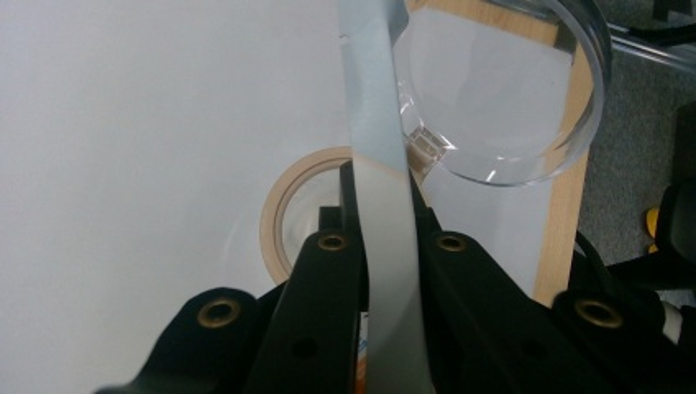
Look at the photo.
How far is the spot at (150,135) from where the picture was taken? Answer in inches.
about 10.2 inches
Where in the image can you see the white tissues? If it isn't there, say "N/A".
N/A
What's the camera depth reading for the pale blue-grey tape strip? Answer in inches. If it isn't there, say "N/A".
about 3.7 inches
